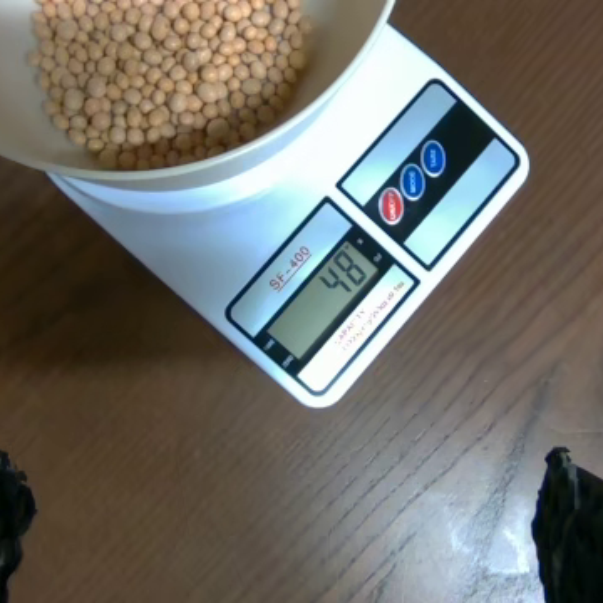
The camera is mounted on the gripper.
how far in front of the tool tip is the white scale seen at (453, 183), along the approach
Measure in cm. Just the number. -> 17.3
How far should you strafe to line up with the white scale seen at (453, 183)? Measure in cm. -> right: 7.4
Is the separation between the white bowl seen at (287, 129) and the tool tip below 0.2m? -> Yes.
